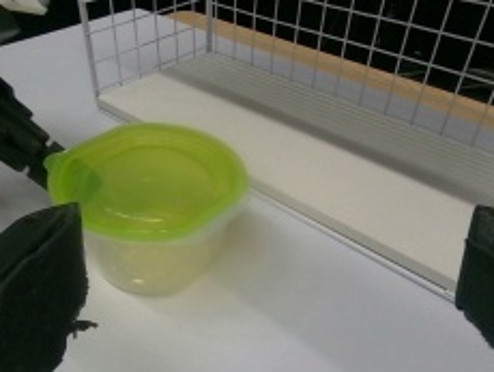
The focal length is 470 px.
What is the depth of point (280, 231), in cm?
31.5
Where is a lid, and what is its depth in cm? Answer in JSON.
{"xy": [153, 177], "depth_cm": 27.0}
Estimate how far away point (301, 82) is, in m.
0.47
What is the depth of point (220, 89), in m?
0.44
